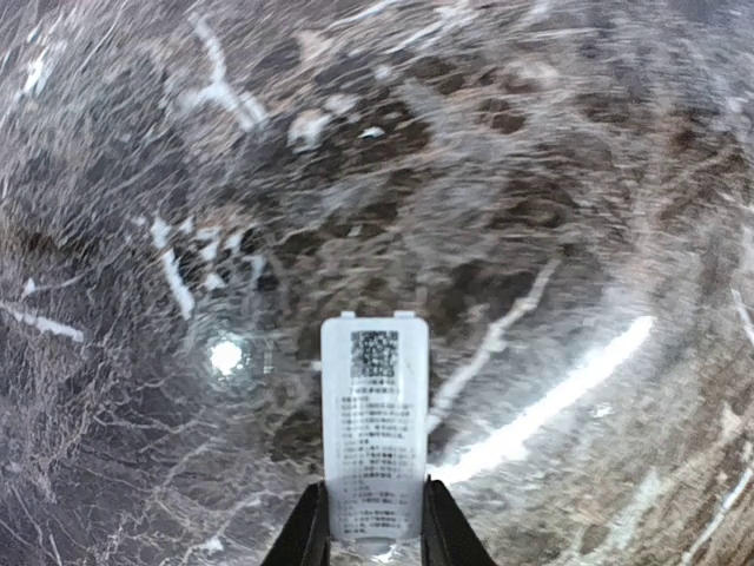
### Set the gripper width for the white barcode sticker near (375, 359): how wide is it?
around 23 mm

